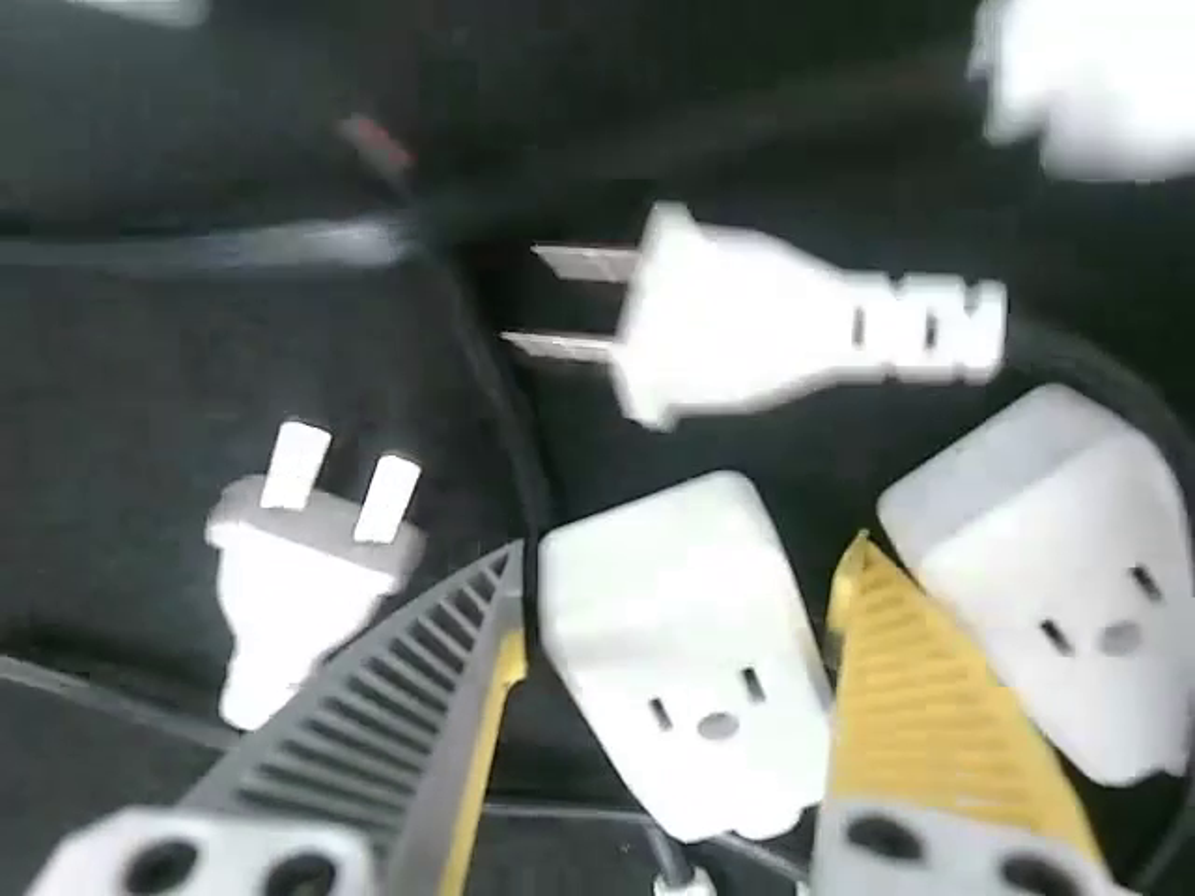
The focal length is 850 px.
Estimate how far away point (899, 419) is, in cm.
11.5
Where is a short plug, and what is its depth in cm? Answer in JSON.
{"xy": [309, 559], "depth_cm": 11.0}
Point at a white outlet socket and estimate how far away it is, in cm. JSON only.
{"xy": [682, 682], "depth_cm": 10.6}
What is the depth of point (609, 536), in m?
0.109
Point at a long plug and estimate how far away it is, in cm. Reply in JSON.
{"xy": [787, 333], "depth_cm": 9.4}
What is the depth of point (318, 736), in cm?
8.7
